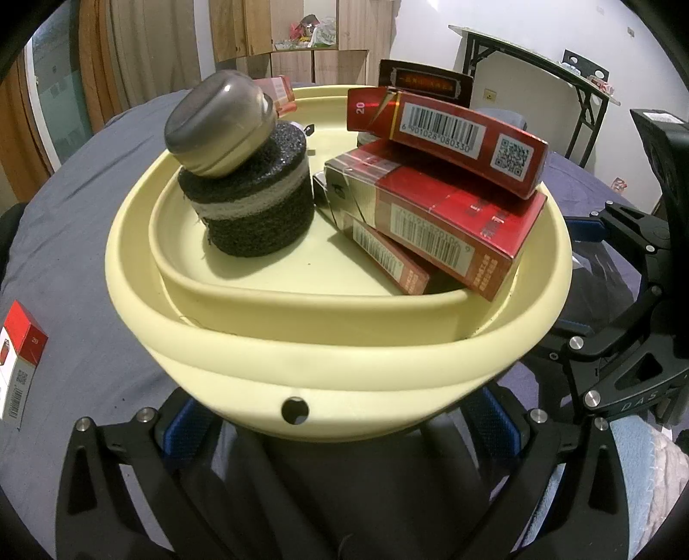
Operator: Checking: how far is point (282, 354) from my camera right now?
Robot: about 2.4 in
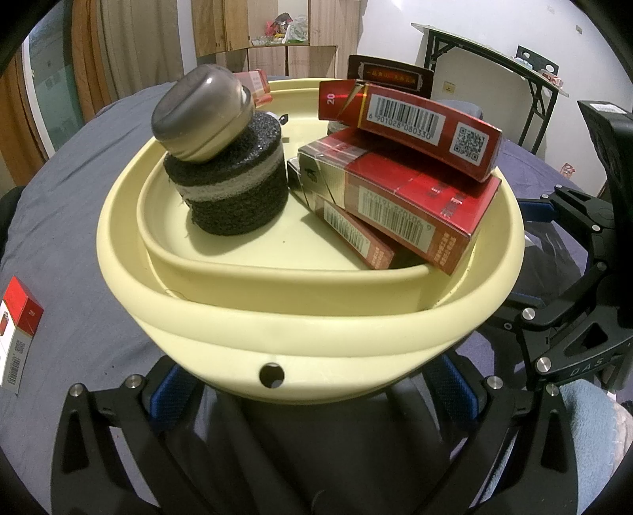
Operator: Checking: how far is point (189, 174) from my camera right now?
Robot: about 3.6 in
